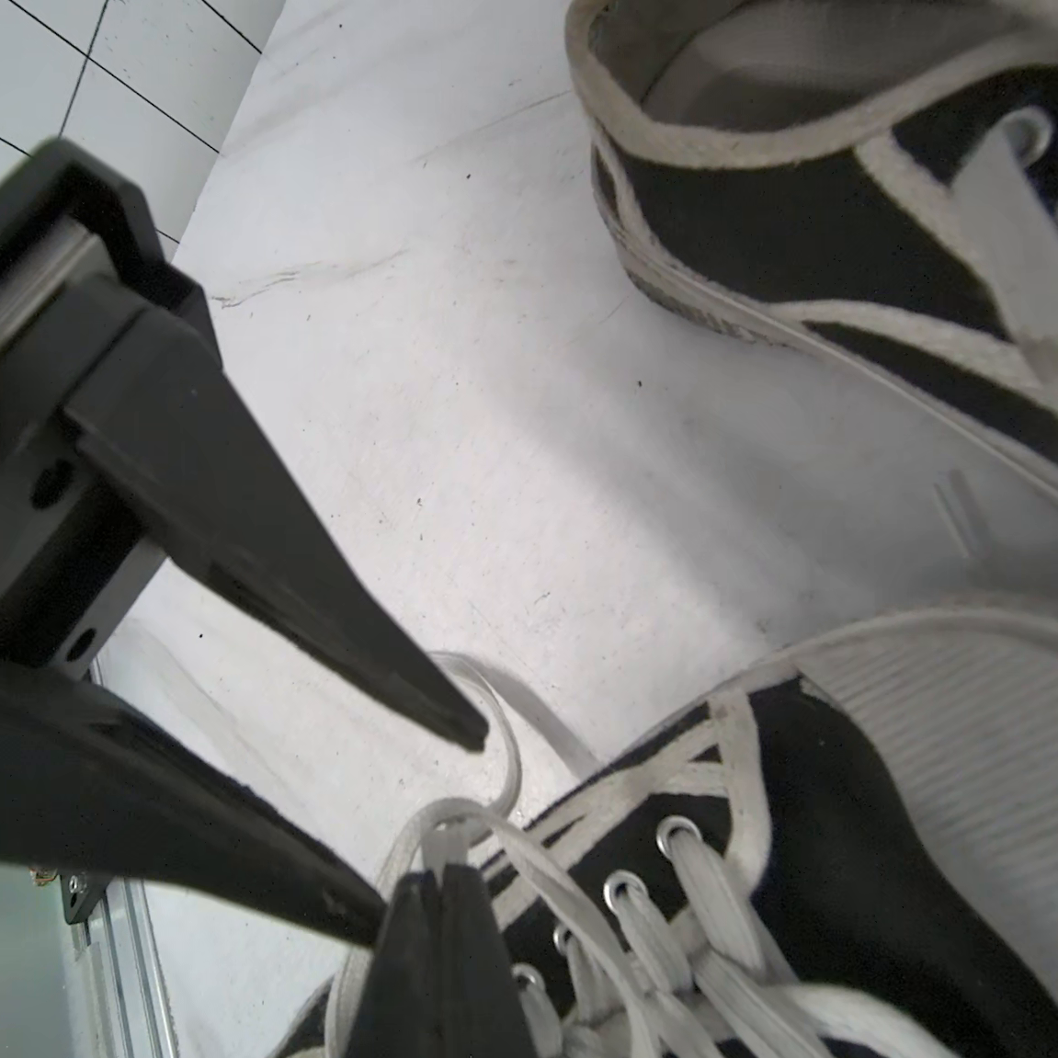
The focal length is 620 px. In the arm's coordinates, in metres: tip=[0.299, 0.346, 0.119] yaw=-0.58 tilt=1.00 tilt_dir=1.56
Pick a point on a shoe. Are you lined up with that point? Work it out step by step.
Shoe: at (961, 863)
Going straight down, the gripper lands at: (602, 868)
Gap right in the image ≈ 0.062 m
Gap up in the image ≈ 0.004 m
Image right, in the arm's axes = (cos(yaw), sin(yaw)) = (cos(-0.58), sin(-0.58)) = (0.836, -0.548)
Image up, in the arm's axes = (-sin(yaw), cos(yaw)) = (0.548, 0.836)
Move = gap right × image right + gap up × image up = 0.062 × (0.836, -0.548) + 0.004 × (0.548, 0.836) = (0.054, -0.031) m
Target = tip + move = (0.299, 0.346) + (0.054, -0.031) = (0.353, 0.315) m
Length of the move = √(0.054² + (-0.031)²) = 0.062 m
Lined up (within 0.02 m)? 0.062 ≥ 0.02, so no
